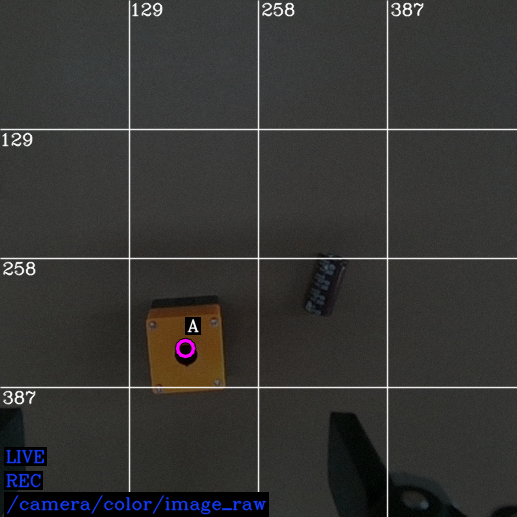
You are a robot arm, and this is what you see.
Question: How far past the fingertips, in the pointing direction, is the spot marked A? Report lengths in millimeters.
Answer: About 348 millimetres along the axis.

